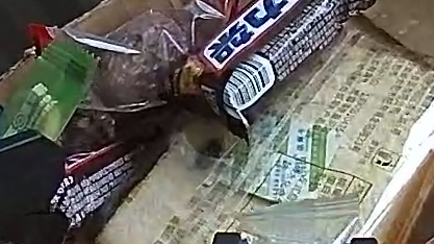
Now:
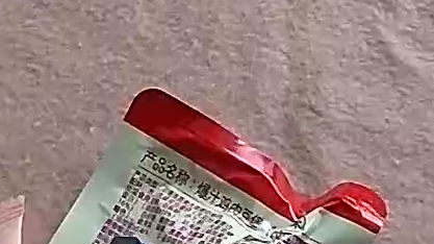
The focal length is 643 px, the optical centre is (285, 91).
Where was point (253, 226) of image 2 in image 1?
out of view
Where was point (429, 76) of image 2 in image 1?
out of view
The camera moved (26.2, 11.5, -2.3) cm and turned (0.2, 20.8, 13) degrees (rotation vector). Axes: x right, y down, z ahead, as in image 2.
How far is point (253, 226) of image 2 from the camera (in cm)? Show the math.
Match in image 1: out of view, so can't triangulate
Depth by eye ≈ 15.3 cm
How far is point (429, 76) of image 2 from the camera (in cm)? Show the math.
Match in image 1: out of view, so can't triangulate
Depth by eye ≈ 18.3 cm
